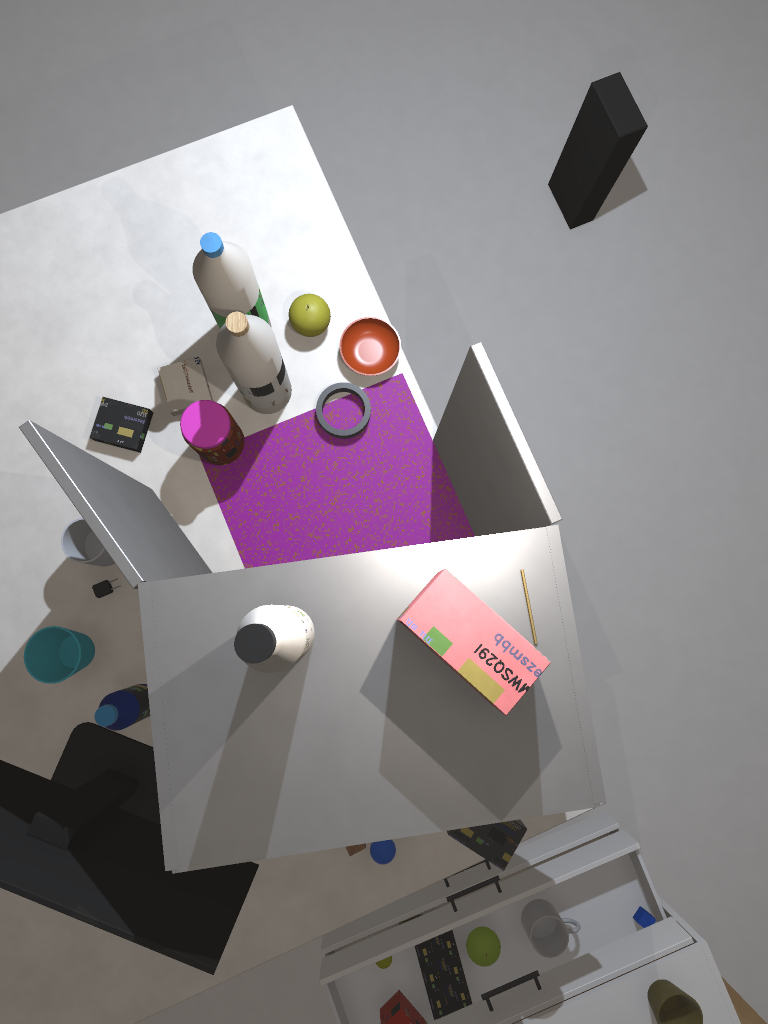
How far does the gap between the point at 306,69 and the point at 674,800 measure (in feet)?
8.458

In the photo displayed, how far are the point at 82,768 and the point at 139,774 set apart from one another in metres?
0.094

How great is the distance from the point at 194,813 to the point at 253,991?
163.1cm

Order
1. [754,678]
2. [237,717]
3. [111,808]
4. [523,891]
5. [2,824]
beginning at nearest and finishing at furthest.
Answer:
[237,717]
[2,824]
[111,808]
[523,891]
[754,678]

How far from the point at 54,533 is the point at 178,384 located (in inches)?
13.24

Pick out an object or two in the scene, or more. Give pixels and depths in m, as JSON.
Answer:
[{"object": "plug", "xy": [103, 588], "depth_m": 1.222}]

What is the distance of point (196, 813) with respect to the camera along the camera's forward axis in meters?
0.750

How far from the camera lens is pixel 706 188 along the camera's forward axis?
2370 mm

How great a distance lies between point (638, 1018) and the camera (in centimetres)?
145.4

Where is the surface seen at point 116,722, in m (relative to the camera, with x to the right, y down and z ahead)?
(-0.397, 0.313, 1.070)

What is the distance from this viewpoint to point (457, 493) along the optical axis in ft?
4.148

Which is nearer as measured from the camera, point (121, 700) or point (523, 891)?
point (121, 700)

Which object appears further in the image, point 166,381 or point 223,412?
point 166,381

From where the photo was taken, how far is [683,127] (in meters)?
2.398

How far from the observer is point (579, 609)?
7.134ft

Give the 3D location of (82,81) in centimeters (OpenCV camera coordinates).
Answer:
(-98.9, -141.3, 236.5)

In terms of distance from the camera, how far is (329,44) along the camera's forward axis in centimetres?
240.6

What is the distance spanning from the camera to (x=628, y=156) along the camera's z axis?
78.95 inches
